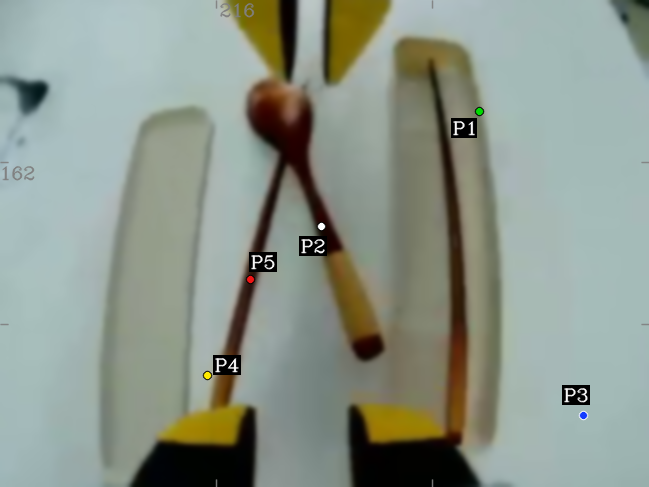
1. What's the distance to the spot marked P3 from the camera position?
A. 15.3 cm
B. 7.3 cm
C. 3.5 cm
A.
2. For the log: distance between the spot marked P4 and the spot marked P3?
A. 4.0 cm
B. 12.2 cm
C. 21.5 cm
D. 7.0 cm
C.
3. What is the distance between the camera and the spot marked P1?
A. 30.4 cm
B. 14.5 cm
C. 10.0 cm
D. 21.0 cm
D.
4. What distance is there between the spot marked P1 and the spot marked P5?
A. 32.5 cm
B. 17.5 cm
B.
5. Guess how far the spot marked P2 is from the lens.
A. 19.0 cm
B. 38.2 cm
A.
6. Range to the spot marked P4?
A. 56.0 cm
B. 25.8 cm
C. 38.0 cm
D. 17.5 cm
D.
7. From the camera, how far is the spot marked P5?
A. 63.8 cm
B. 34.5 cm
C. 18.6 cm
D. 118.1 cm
C.
